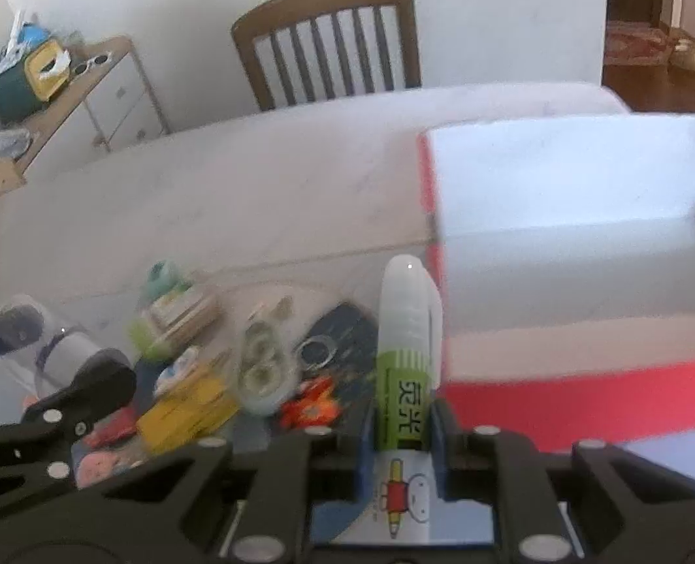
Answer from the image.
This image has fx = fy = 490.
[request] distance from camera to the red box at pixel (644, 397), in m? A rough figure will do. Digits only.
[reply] 0.20
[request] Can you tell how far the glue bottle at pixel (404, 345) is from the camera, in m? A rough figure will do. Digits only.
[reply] 0.14
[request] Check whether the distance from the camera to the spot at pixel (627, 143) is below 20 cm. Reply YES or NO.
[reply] NO.
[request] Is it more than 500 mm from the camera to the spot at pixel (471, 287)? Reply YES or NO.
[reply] NO.
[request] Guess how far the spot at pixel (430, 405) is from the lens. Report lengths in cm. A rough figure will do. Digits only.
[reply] 13
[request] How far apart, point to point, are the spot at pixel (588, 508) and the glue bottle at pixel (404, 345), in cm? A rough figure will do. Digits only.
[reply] 7
